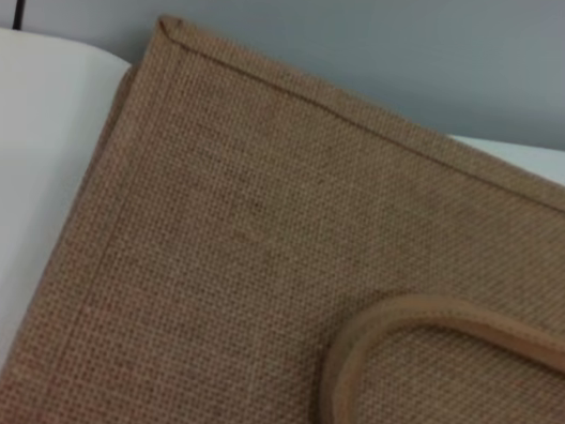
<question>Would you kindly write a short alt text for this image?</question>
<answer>A close-up of a brown woven burlap-style bag with a curved handle, lying on a white surface.</answer>
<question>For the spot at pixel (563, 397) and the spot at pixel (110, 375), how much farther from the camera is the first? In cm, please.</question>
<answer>7.3 cm</answer>
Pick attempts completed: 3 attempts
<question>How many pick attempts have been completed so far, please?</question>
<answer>3 attempts</answer>
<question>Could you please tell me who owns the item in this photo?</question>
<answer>The photo can't show that.</answer>
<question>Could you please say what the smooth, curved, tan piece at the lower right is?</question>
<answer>It looks like a handle.</answer>
